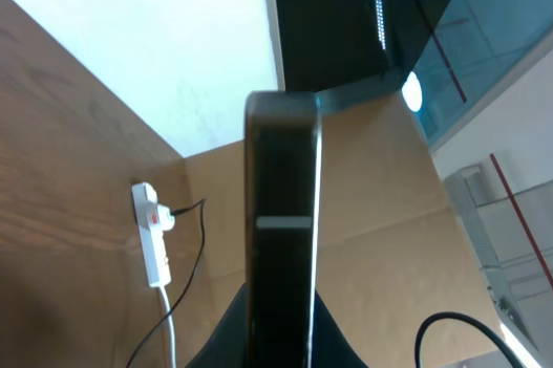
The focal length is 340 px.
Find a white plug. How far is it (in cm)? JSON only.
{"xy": [152, 214], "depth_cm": 65.1}
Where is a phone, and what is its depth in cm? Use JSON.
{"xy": [282, 117], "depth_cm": 5.6}
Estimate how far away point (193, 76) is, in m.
0.752
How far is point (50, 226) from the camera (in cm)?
41.9
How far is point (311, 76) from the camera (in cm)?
94.9
